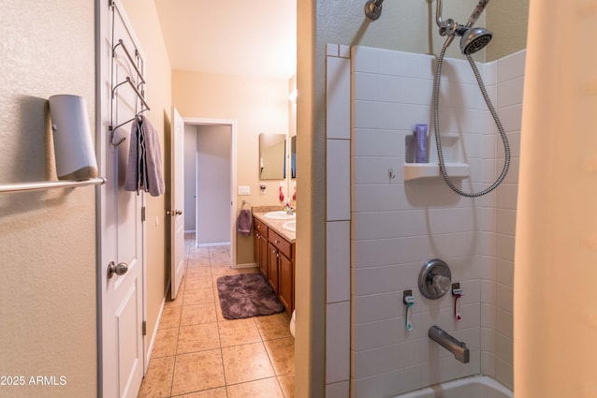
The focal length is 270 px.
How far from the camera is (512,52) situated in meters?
1.23

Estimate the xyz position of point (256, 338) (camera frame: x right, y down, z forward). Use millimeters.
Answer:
(-357, 1195, 2308)

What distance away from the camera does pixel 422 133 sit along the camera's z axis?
3.83ft

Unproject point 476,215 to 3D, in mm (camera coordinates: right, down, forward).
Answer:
(866, 82, 1310)

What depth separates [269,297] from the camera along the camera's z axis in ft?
10.0

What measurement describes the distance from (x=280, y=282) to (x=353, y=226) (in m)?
1.83

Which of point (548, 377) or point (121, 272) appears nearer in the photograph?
point (548, 377)

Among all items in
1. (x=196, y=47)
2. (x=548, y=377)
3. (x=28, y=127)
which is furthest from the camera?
(x=196, y=47)

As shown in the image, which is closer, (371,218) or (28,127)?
(28,127)

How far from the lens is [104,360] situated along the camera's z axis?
3.57 ft

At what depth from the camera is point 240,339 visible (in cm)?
229

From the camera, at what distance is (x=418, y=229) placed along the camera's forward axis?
3.96 ft

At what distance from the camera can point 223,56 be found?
3.28 m

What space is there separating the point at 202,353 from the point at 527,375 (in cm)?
231

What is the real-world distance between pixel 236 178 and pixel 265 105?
1.17 metres

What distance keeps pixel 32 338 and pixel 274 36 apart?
301 cm

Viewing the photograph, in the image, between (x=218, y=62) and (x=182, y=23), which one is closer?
(x=182, y=23)

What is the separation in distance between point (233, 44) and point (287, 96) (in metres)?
1.23

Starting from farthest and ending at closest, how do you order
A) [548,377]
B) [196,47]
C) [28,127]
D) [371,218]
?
[196,47] → [371,218] → [28,127] → [548,377]

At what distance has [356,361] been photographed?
1.13 meters

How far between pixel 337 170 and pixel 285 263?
5.28 ft

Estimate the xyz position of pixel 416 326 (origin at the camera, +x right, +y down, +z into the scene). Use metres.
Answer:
(0.54, 0.58, 1.22)

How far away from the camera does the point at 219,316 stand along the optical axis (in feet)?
8.70
